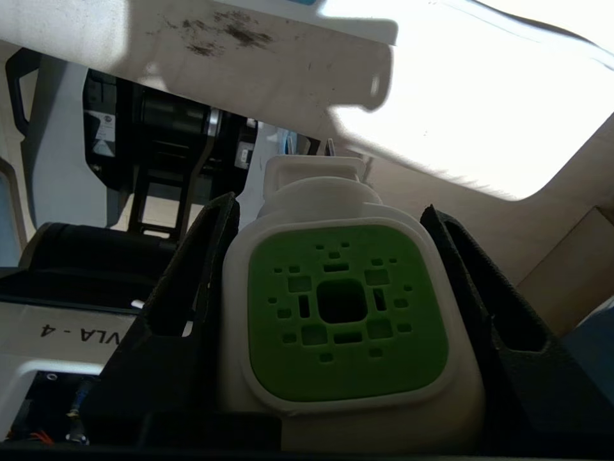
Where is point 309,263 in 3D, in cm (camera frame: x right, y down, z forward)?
(0.0, 0.7, 8.7)

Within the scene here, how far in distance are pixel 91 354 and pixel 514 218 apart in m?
1.340

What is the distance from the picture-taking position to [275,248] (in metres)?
0.089

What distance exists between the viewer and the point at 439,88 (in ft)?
0.787

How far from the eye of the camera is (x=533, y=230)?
139.3cm

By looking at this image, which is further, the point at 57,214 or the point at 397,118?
the point at 57,214

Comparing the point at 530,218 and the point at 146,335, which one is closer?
the point at 146,335

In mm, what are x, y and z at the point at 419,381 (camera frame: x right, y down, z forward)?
(20, 27, 73)

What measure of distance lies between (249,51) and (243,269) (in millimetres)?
174

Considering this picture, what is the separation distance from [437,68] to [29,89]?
881 millimetres

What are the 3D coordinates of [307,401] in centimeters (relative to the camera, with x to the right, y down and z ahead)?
(0.0, 2.9, 7.1)

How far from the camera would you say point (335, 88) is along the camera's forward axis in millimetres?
238

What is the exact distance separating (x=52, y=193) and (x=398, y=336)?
3.445 ft

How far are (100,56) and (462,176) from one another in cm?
23.1

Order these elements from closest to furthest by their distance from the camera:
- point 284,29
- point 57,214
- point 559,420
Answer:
point 559,420, point 284,29, point 57,214

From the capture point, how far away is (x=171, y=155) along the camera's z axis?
0.921 metres

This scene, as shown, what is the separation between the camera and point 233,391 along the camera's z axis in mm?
76

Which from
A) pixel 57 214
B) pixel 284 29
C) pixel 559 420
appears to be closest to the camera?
pixel 559 420

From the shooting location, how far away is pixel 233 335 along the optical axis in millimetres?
80

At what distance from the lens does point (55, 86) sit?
0.769 m

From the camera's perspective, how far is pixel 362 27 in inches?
8.54

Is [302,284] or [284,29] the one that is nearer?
[302,284]

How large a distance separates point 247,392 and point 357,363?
0.068ft
